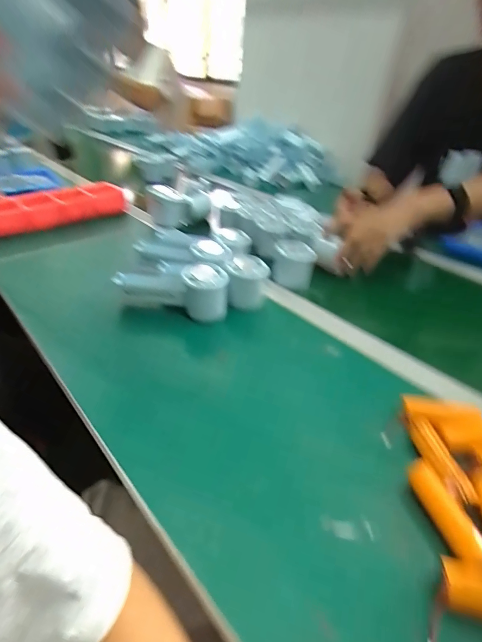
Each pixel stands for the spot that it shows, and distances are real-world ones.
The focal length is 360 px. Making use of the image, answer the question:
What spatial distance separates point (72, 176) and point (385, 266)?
84.1cm

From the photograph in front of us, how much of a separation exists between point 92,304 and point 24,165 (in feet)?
2.136

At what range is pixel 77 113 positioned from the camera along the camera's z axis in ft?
5.252

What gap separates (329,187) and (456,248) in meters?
0.502

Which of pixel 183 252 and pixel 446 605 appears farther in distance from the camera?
pixel 183 252

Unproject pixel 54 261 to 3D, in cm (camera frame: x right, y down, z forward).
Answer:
(-32.5, -10.4, 62.8)

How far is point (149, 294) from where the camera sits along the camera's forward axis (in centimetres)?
48.9

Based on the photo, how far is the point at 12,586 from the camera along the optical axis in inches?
7.51

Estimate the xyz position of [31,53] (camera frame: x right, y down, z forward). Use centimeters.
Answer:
(-19.0, -24.3, 32.7)

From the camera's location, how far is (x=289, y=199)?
793 mm

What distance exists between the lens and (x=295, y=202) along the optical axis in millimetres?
786

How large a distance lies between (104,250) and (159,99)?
4.318ft

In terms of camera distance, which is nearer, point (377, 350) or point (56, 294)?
point (377, 350)

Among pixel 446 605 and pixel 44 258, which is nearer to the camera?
pixel 446 605

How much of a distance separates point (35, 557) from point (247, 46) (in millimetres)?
1729

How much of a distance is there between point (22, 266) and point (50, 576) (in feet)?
1.748

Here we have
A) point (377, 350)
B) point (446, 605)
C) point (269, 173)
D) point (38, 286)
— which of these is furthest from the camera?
point (269, 173)

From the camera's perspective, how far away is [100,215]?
0.744 m

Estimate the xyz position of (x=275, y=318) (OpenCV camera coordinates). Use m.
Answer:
(0.047, -0.003, 0.491)

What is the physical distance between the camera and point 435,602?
0.761 ft

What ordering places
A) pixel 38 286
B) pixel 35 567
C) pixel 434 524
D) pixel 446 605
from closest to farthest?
1. pixel 35 567
2. pixel 446 605
3. pixel 434 524
4. pixel 38 286

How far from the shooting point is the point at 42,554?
0.195m

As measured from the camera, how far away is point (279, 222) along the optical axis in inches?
26.23
